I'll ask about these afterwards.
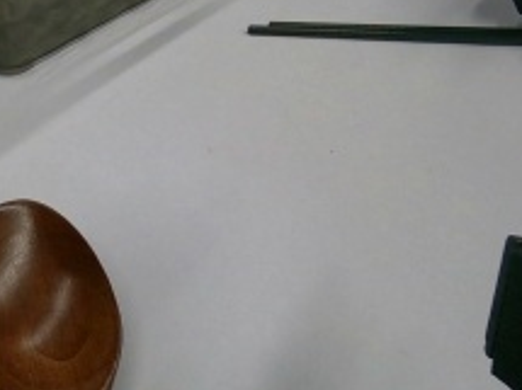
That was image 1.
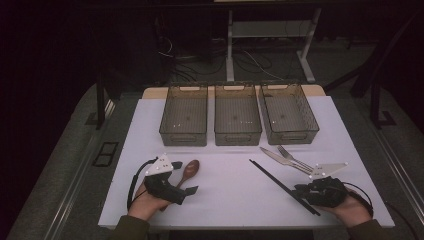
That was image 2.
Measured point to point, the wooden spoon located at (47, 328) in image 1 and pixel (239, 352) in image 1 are 0.06 meters apart.
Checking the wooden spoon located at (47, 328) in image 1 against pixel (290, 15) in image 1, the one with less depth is the wooden spoon located at (47, 328) in image 1.
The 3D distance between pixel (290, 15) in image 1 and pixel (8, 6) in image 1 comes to 0.16 meters.
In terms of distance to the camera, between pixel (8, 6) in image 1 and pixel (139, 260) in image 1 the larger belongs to pixel (8, 6) in image 1.
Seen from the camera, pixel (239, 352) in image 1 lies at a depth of 0.16 meters.
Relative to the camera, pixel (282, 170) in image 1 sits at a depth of 0.22 meters.
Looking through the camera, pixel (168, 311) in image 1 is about 0.16 meters away.
